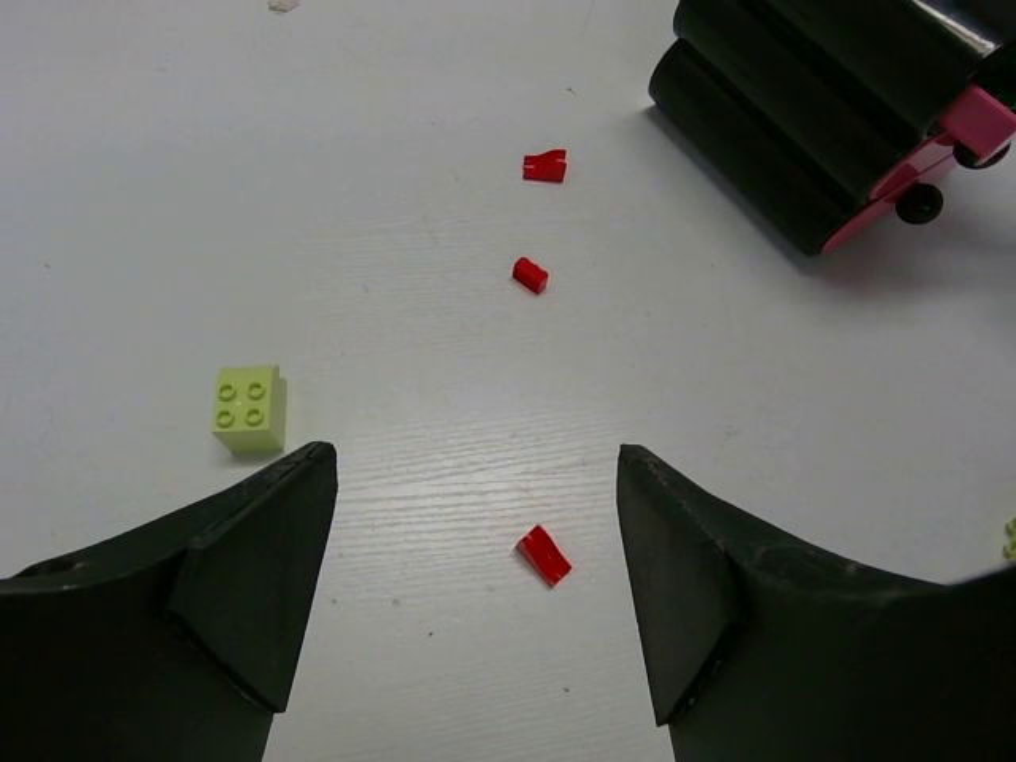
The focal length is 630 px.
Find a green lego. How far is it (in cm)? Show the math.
Location: (248, 421)
Edges: (249, 367), (249, 453)
Size in the image = 453 - 367 = 86 px
Actual size ≈ 5.2 cm
Depth = focal length * actual size / size in the image = 630 * 5.2 / 86 = 38.1 cm
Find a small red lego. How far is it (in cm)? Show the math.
Location: (534, 546)
Edges: (527, 535), (563, 577)
Size in the image = sqrt((563 - 527)^2 + (577 - 535)^2) = 55 px
Actual size ≈ 3.2 cm
Depth = focal length * actual size / size in the image = 630 * 3.2 / 55 = 36.7 cm
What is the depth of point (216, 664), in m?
0.089
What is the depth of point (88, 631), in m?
0.061
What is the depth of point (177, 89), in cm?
49.5
